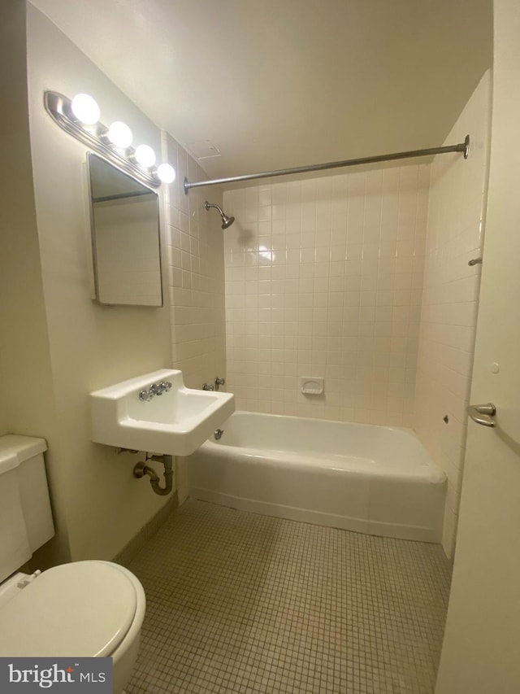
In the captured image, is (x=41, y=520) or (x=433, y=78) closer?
(x=41, y=520)

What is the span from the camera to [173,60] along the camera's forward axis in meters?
1.06

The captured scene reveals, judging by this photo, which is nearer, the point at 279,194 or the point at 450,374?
the point at 450,374

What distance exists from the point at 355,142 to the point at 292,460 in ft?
6.38

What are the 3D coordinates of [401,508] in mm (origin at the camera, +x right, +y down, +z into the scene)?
(772, 880, 1433)

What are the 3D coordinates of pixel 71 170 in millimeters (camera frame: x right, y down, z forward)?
(-706, -662, 988)

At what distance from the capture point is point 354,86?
3.90 ft

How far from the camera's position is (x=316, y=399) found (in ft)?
7.25

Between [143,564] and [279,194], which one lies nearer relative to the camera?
[143,564]

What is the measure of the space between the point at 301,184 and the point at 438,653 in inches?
103

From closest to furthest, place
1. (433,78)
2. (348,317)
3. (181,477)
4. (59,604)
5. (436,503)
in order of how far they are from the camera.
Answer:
(59,604) → (433,78) → (436,503) → (181,477) → (348,317)

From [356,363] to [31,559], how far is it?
6.85ft

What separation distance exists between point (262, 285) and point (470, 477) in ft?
6.00

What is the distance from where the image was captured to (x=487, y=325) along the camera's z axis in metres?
0.62

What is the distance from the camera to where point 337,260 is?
2.04 m

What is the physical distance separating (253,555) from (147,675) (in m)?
0.57

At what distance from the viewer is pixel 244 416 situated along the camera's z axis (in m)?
2.30

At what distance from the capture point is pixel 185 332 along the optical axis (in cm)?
174

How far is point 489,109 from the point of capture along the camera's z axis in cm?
108

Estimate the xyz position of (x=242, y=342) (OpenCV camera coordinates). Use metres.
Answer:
(-0.15, -0.04, 2.32)

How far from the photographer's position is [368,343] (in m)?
2.04

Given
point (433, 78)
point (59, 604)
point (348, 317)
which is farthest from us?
point (348, 317)

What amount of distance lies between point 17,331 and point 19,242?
1.02 feet
